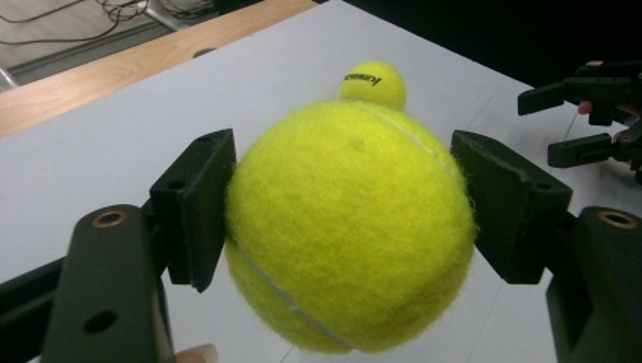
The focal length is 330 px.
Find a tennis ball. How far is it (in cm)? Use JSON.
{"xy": [349, 214], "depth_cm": 7.6}
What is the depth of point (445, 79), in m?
0.431
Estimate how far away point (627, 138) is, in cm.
25.5
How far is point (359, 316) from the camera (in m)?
0.077
